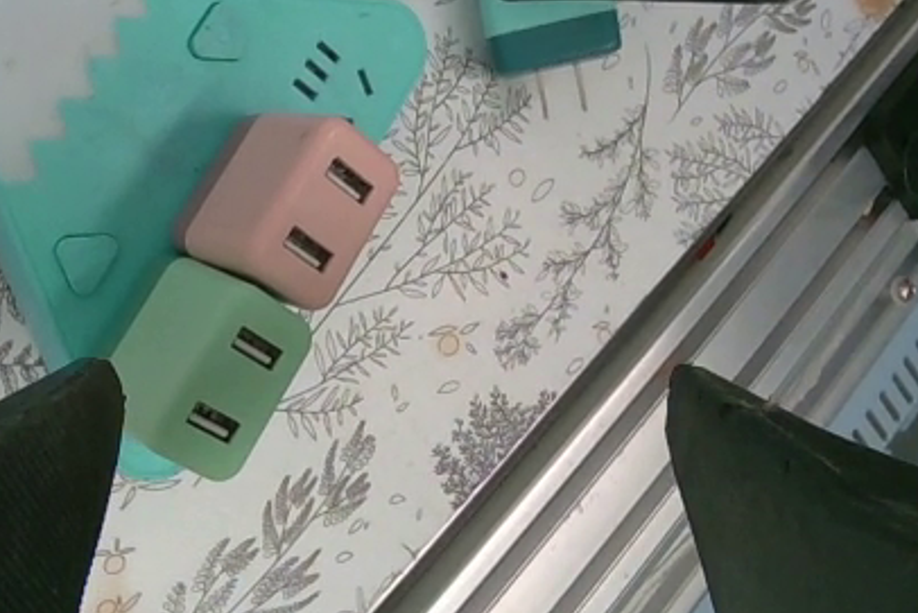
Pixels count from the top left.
measured distance the pink cube plug @ (290, 211) to the teal triangular plastic socket block @ (55, 109) (cm) = 6.4
width of the green cube plug @ (211, 369) in scene (cm) = 3.6
